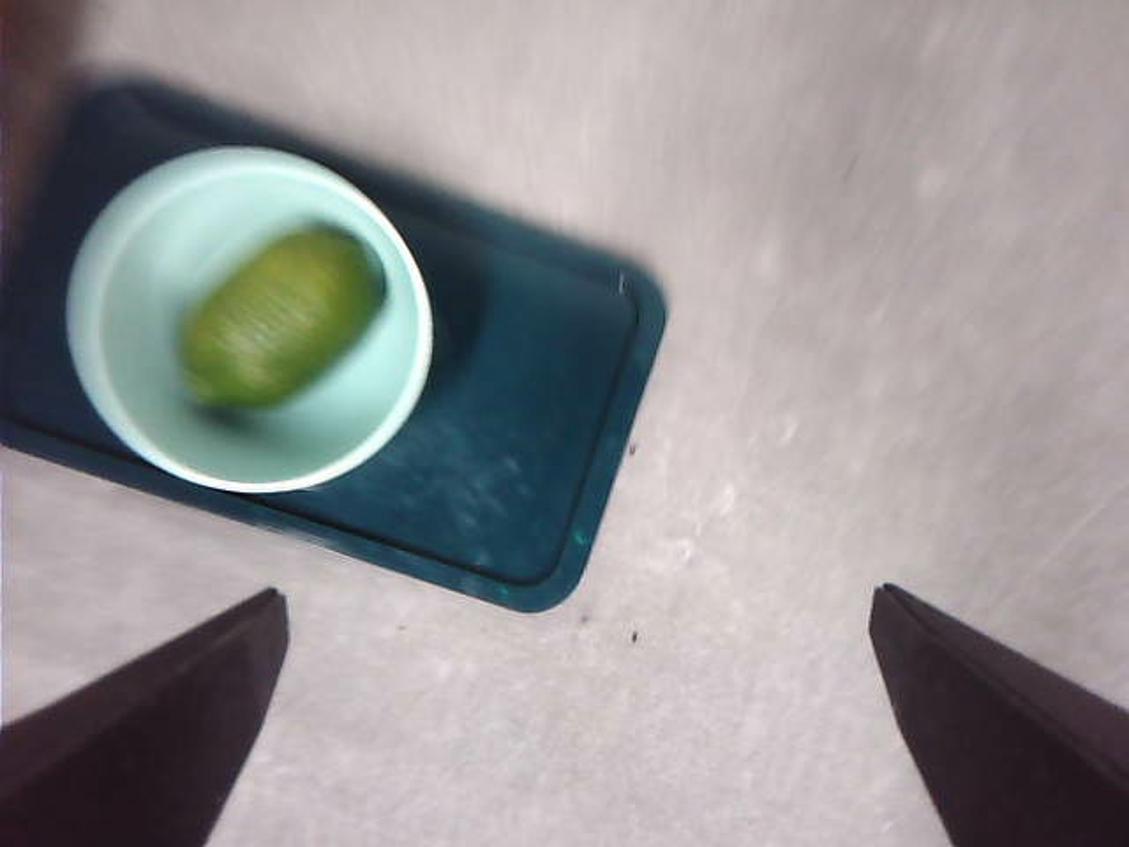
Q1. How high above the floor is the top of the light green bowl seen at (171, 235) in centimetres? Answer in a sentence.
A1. The top of the light green bowl seen at (171, 235) is 6.3 centimetres above the floor.

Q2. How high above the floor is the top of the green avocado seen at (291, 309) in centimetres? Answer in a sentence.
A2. The top of the green avocado seen at (291, 309) is 5.5 centimetres above the floor.

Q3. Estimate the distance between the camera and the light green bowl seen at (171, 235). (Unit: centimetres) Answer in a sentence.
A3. The estimated depth of the light green bowl seen at (171, 235) from the camera is 29.1 centimetres.

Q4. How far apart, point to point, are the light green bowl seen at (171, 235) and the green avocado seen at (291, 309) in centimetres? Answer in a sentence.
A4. The vector from the light green bowl seen at (171, 235) to the green avocado seen at (291, 309) has a length of 5.1 centimetres.

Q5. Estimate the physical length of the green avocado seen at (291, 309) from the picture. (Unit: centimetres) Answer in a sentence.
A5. The estimated length of the green avocado seen at (291, 309) is 8.6 centimetres.

